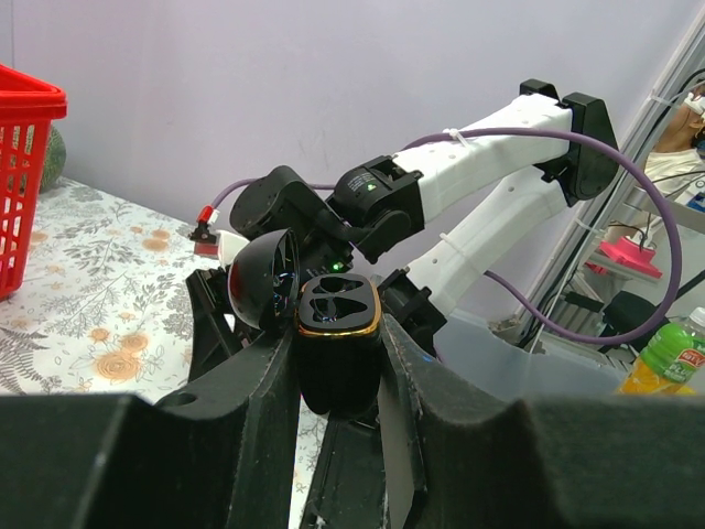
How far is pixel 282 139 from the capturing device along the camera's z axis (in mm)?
753

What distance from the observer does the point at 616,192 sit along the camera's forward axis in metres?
0.677

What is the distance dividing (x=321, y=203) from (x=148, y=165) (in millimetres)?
569

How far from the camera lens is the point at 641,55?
2.061ft

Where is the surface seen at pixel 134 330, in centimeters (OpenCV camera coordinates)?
(-25.1, 7.4, 51.6)

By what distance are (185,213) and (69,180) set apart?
0.217 m

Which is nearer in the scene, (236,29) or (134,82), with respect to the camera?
(236,29)

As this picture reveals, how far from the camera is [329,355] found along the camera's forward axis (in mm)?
113

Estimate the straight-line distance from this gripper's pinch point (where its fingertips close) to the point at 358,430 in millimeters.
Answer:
384

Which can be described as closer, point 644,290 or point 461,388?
point 461,388

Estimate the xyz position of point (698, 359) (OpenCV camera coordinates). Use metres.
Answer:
(0.473, 0.121, 0.568)

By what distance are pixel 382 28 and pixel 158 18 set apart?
1.218 ft

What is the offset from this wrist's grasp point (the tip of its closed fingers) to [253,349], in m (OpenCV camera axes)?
(-0.020, 0.002, -0.044)

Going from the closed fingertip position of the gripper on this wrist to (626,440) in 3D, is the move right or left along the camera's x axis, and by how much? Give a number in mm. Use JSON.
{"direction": "right", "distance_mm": 22}

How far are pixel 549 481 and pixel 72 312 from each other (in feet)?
1.927

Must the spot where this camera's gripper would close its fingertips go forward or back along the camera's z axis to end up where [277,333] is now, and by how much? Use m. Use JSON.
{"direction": "back", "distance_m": 0.032}

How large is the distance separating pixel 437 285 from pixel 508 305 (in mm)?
387

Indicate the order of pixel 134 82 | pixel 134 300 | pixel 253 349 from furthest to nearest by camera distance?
pixel 134 82
pixel 134 300
pixel 253 349

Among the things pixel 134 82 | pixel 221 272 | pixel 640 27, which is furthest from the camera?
pixel 134 82

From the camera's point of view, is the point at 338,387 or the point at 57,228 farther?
the point at 57,228

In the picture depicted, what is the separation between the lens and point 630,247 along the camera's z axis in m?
1.371

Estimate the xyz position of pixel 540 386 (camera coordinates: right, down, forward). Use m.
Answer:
(0.321, 0.192, 0.701)

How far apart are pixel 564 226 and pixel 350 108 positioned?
1.370 ft

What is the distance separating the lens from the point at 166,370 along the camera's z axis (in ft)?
1.570

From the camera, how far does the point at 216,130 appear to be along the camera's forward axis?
30.01 inches

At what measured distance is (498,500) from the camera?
0.038 meters

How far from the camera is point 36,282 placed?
1.750 feet
